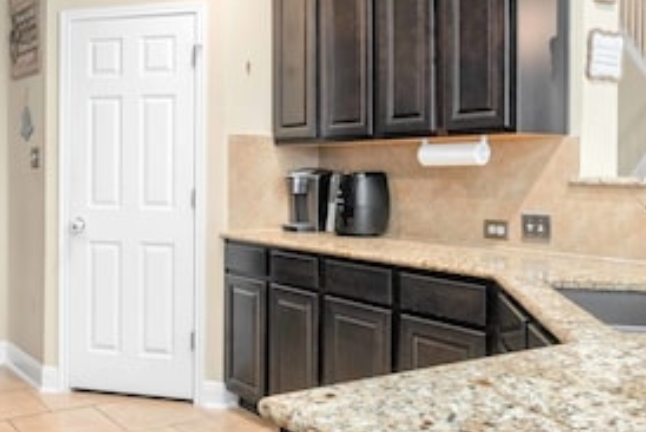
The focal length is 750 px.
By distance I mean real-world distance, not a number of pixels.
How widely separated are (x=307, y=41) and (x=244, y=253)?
3.51 ft

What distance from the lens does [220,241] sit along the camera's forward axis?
372cm

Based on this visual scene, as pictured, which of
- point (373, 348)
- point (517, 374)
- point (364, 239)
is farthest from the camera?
point (364, 239)

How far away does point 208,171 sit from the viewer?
3709 mm

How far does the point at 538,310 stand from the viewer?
1.99 meters

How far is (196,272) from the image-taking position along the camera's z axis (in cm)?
375

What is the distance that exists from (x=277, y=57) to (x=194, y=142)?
619 mm

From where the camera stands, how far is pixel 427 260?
2.82 meters

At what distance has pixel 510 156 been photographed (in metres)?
3.31

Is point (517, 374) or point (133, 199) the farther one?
point (133, 199)

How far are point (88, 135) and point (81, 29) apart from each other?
562 mm

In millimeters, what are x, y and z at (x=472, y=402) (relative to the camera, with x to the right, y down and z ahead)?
(196, 255, 1119)

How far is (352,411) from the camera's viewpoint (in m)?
1.05

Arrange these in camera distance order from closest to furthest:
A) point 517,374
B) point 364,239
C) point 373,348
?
point 517,374, point 373,348, point 364,239

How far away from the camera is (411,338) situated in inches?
112

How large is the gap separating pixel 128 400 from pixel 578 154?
2.37 metres

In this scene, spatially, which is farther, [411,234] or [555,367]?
[411,234]

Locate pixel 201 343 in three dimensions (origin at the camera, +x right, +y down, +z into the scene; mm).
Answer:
(-617, 636, 3757)

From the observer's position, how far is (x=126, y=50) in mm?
3731

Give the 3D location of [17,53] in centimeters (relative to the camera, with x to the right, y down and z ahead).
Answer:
(-178, -95, 411)

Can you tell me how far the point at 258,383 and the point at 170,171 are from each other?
44.0 inches

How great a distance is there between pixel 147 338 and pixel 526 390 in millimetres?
2910
